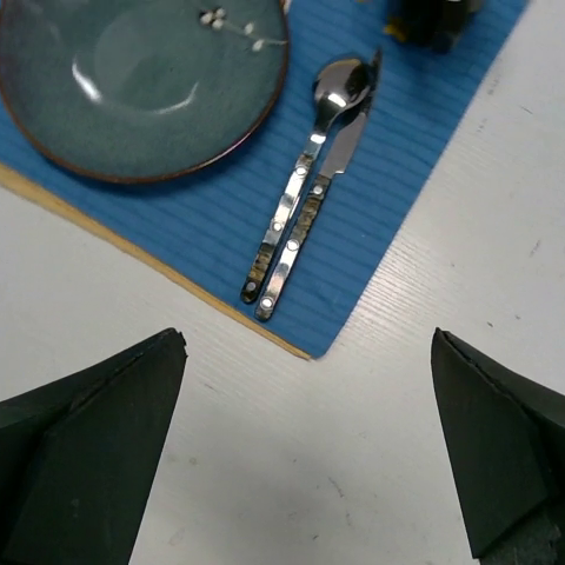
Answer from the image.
What's the spacing between the jaw tips and the knife @ (345, 144)?
A. 80.5 cm
B. 43.7 cm
C. 23.7 cm
=> C. 23.7 cm
What is the lateral distance, with direction, from the gripper tips to the spoon @ (343, 81) (cm)?
=> right by 1.7 cm
Distance the end effector must still advance to come level with the plate @ (131, 91)?
A. 39.3 cm
B. 16.0 cm
C. 25.1 cm
=> C. 25.1 cm
left or right for the plate @ (131, 91)
A. left
B. right
=> A. left
